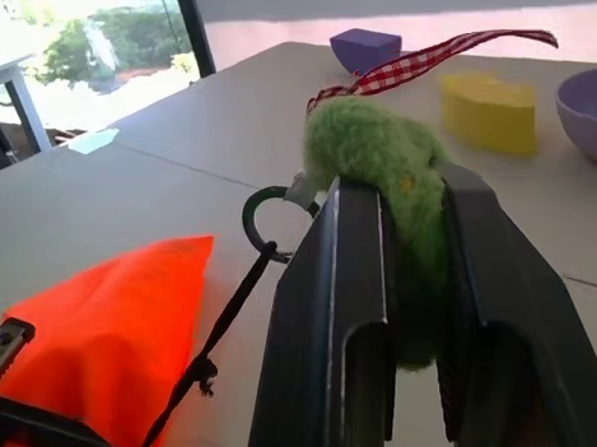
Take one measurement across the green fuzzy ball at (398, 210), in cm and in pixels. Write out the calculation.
True size ≈ 3.7 cm
Endpoints: (342, 97), (443, 301)
Apparent size = √((443 − 342)² + (301 − 97)²) = 228 px
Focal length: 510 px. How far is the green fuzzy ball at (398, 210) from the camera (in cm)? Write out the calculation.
Depth = focal length × true size ÷ apparent size = 510 × 3.7 ÷ 228 = 8.3 cm
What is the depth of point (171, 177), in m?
0.558
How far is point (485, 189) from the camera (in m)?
0.080
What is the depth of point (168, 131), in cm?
68.6
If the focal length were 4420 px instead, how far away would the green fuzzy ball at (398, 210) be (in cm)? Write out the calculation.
Depth = focal length × true size ÷ apparent size = 4420 × 3.7 ÷ 228 = 71.7 cm
